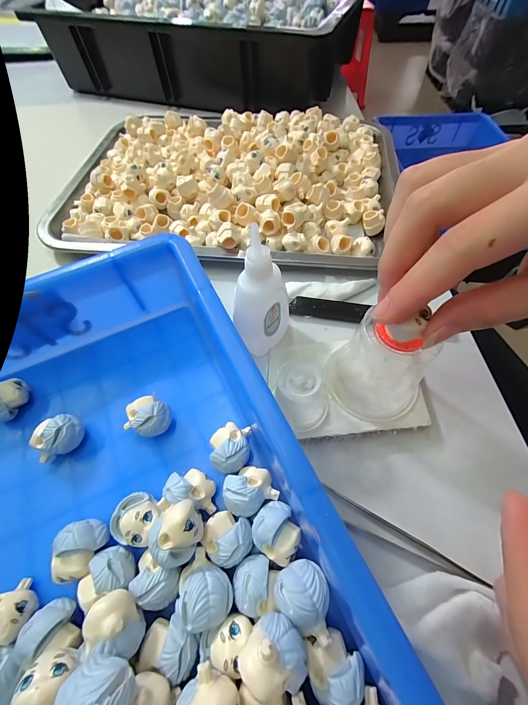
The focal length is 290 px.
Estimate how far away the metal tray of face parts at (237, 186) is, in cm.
31.0
